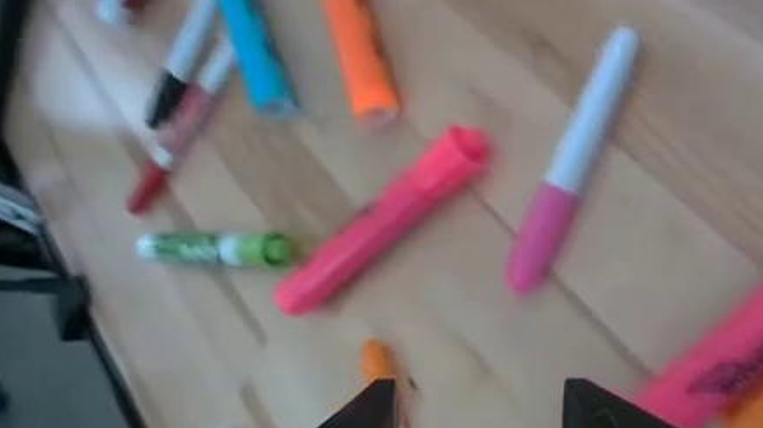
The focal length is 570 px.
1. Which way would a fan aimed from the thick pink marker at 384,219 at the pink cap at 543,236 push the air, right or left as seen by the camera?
right
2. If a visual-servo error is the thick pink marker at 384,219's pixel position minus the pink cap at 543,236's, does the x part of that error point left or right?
left
